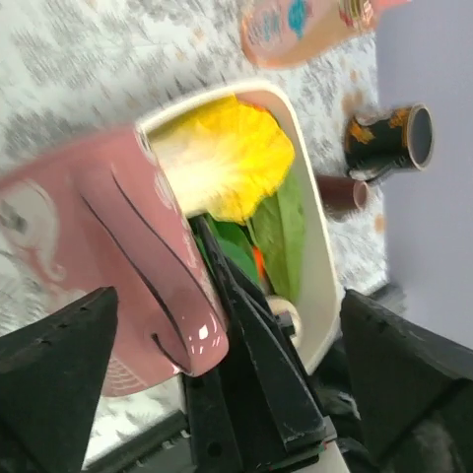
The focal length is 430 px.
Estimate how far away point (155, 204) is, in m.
0.159
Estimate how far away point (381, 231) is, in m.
0.831
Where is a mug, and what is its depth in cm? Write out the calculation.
Location: (387, 143)
Edges: (345, 150), (432, 138)
Size in the image = sqrt((432 - 345)^2 + (150 - 138)^2) = 88 px
True size: about 13.7 cm
Distance from the camera = focal length * true size / size in the image = 430 * 13.7 / 88 = 66.9 cm
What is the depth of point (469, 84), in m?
0.738
